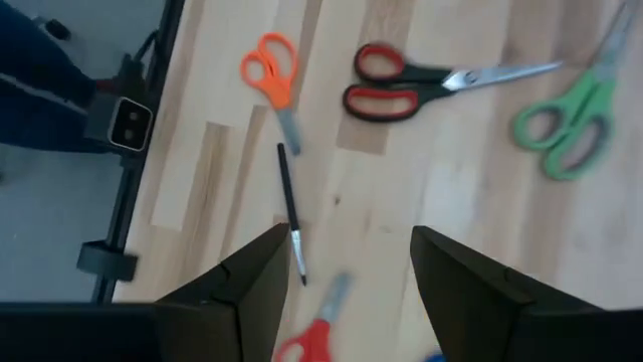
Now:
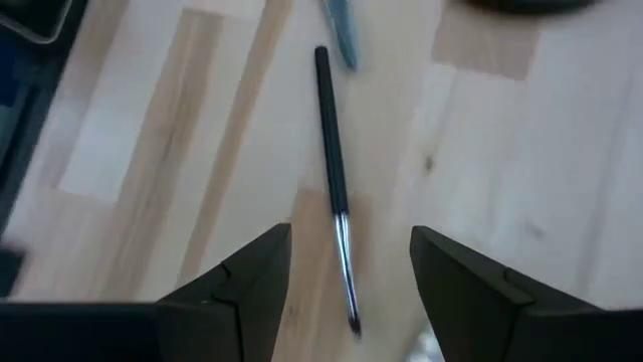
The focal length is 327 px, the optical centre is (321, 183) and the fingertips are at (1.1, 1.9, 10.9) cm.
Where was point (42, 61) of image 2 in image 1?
[134, 157]
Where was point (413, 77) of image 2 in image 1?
[327, 156]
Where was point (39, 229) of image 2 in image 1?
[143, 245]
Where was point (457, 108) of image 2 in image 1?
[350, 171]
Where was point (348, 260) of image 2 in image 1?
[299, 251]
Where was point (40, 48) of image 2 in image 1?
[135, 152]
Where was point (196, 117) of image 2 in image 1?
[218, 183]
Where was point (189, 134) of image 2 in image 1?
[216, 193]
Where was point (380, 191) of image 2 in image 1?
[312, 217]
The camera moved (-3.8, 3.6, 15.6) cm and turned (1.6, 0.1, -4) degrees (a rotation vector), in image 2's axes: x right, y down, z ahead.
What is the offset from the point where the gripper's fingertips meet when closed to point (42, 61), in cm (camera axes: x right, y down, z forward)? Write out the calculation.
Match in image 1: (134, 157)
Lens distortion: small
Corrected for the turn = (134, 157) rotated by (-1.6, -0.1, 4) degrees = (136, 153)
Shift in x = 136 − 42 = 94 px
Pixels from centre = 136 − 321 = -185 px
Depth = (focal length × move right − pixels from centre × move ahead) / shift = (327 × (-3.8) − (-185) × 15.6) / 94 = (-1242.6 − (-2886)) / 94 = 1643.4 / 94 = 17.5 cm
Right of the camera ≈ -15.1 cm
Down from the camera ≈ -6.6 cm
Offset = (right, down, depth) − fingertips = (-15.1, -6.6, 17.5) − (1.1, 1.9, 10.9) = (-16.2, -8.5, 6.6) cm
Between the fingers? no
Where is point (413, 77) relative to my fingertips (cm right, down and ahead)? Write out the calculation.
Match in image 1: (327, 156)
Lens distortion: small
Corrected for the turn = (327, 156) rotated by (-1.6, -0.1, 4) degrees = (328, 166)
Shift in y = 166 − 77 = 89 px
Pixels from centre = 166 − 183 = -17 px
Depth = (focal length × move down − pixels from centre × move ahead) / shift = (327 × 3.6 − (-17) × 15.6) / 89 = (1177.2 − (-265.2)) / 89 = 1442.4 / 89 = 16.2 cm
Right of the camera = (x − centre x) × depth / focal length = (413 − 321) × 16.2 / 327 = 4.6 cm
Down from the camera = (y − centre y) × depth / focal length = (77 − 183) × 16.2 / 327 = -5.3 cm
Offset = (right, down, depth) − fingertips = (4.6, -5.3, 16.2) − (1.1, 1.9, 10.9) = (3.5, -7.2, 5.3) cm
Between the fingers? no
